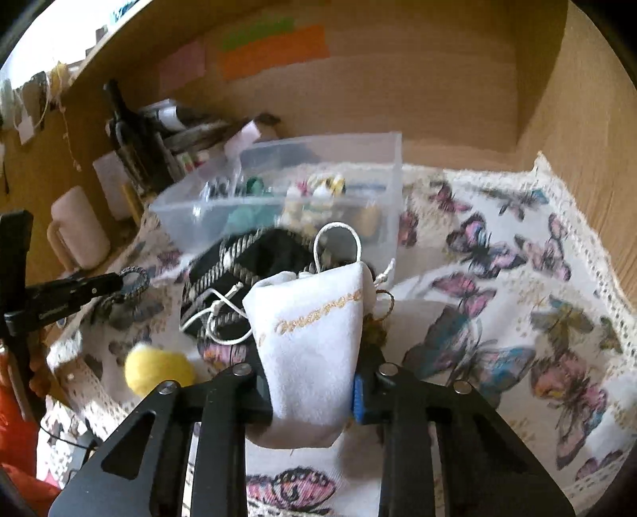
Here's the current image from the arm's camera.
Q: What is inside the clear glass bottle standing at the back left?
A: The bottle there is dark, not clear, so its contents can't be seen.
Q: Which one is less deep in the scene, the surface at (278, 87) or the surface at (454, 346)? Format: JSON
A: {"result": "surface at (454, 346)"}
Q: Measured from the camera, is the surface at (344, 157) farther than the surface at (325, 266)? Format: JSON
A: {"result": true}
Q: what depth is the white pouch @ (314, 358) at
Answer in cm. Format: JSON
A: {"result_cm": 8.0}
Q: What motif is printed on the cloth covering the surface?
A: Colourful butterflies
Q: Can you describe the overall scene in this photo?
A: A black gripper holds a small white drawstring pouch above a decorated cloth on a wooden surface. Behind it are a dark patterned pouch, a yellow object and a clear plastic container of small items. A dark bottle, a pale pink mug and other clutter stand at the left, with coloured paper notes on the wooden panel behind.
